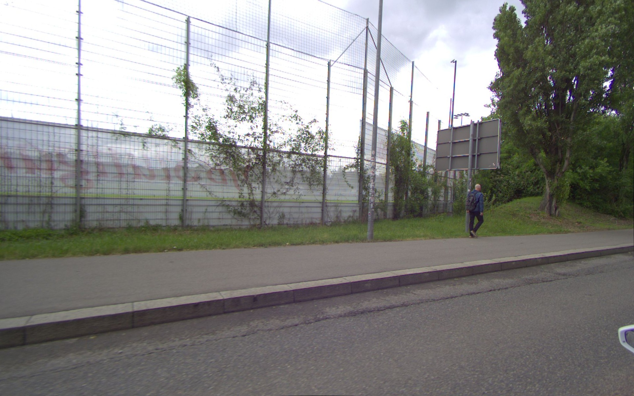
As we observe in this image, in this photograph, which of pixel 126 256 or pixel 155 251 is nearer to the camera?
pixel 126 256

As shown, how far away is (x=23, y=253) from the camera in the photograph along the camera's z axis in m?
5.63

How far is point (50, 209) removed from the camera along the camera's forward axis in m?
7.99

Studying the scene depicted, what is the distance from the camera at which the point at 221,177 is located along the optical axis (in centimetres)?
1034

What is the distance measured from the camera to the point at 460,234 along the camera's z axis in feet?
37.2

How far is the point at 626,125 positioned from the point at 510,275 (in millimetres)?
24493

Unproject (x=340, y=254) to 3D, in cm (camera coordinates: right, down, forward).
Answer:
(45, 114, 704)

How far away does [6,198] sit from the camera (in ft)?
24.7

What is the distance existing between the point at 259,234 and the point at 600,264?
8627 mm

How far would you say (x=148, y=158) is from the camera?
9157mm

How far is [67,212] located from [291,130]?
6.90 m

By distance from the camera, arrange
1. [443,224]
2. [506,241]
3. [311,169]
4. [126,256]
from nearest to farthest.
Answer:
1. [126,256]
2. [506,241]
3. [311,169]
4. [443,224]

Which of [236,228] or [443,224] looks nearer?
[236,228]

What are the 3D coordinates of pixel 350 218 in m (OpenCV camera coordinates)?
(1.26, 0.70, 13.12)

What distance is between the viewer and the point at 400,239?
9.62m

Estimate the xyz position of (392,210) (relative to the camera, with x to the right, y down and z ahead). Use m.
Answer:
(3.66, 0.48, 16.28)

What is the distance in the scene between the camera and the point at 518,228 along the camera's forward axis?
14.4 metres

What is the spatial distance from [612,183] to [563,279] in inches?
962

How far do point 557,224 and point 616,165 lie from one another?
42.2ft

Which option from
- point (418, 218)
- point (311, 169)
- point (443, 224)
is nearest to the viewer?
point (311, 169)

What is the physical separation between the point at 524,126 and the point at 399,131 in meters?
6.36

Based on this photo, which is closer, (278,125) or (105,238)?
(105,238)

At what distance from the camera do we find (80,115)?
27.1 feet
